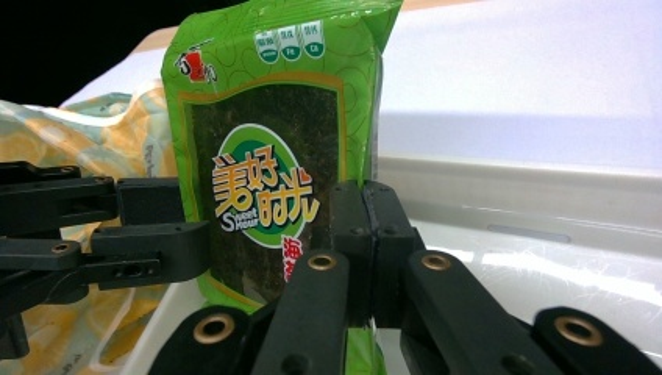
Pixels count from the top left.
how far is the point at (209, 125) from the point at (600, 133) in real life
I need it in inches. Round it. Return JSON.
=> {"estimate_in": 8}
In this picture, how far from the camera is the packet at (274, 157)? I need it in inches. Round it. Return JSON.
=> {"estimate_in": 4}
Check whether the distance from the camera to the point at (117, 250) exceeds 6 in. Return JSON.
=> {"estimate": false}
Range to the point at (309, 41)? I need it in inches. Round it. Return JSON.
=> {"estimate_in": 4}
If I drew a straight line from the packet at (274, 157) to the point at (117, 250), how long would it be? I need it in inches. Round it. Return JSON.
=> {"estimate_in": 3}
